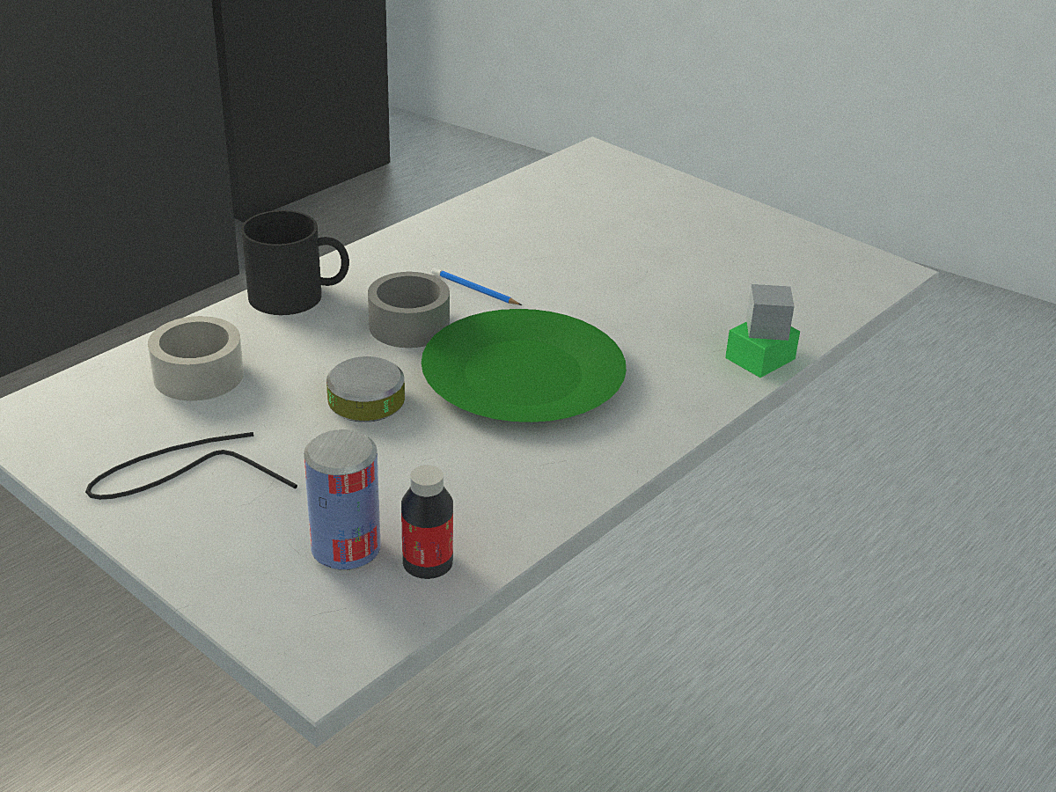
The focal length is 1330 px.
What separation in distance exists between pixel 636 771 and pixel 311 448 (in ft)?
4.091

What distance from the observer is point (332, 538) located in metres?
1.222

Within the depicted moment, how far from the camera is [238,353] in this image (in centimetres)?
148.1

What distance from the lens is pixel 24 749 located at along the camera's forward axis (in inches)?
87.78

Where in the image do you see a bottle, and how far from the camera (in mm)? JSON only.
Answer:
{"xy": [427, 524], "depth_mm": 1206}

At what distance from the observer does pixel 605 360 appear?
1537 millimetres

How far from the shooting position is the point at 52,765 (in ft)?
7.233

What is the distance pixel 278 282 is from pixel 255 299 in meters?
0.046

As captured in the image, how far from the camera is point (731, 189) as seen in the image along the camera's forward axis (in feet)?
12.965

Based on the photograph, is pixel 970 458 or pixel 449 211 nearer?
pixel 449 211

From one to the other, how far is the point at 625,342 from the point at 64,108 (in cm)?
186.8

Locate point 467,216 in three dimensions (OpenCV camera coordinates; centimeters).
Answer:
(-8.4, -24.9, 184.8)

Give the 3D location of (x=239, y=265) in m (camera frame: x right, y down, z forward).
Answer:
(-0.780, -0.354, 3.593)

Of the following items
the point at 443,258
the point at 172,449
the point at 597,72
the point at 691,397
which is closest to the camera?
the point at 172,449

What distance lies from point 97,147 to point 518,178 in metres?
1.494

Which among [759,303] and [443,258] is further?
[443,258]

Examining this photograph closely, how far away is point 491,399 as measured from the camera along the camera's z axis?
1.481m

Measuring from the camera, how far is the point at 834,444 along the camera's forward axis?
9.891 feet
